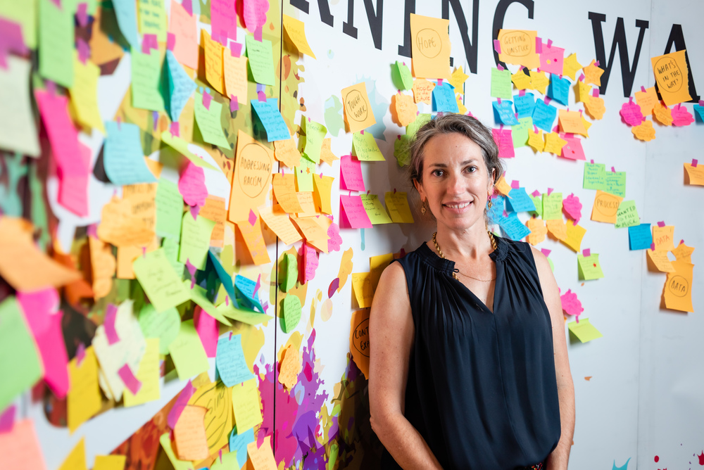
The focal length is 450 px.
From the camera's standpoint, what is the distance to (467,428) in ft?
3.74

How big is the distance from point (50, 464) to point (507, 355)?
1.01m

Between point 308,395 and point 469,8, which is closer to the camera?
point 308,395

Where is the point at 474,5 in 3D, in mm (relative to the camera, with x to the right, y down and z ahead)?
(397, -744, 1446)

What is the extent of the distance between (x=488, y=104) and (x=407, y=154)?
36cm

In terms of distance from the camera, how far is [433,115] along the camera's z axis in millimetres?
1397

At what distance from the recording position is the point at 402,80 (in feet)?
4.32

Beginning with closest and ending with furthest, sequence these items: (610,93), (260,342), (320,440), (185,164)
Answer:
(185,164)
(260,342)
(320,440)
(610,93)

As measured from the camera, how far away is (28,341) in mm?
533

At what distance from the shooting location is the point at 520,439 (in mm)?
1157

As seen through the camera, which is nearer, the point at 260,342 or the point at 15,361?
the point at 15,361

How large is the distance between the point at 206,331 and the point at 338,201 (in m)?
0.50

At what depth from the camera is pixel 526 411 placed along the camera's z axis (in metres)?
1.20

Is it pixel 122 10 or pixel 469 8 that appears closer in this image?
pixel 122 10

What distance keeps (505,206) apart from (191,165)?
1089 mm

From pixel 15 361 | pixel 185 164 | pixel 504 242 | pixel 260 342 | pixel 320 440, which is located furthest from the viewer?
pixel 504 242

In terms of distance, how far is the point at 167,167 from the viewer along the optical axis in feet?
2.43

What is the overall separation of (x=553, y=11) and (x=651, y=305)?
114 centimetres

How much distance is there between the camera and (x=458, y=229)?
1254 mm

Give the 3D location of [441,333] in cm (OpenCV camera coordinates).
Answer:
(23, 26, 116)

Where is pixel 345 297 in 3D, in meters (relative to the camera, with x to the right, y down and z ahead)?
(-0.02, 0.17, 1.21)

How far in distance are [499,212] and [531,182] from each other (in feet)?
0.57

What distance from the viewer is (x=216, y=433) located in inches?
33.6
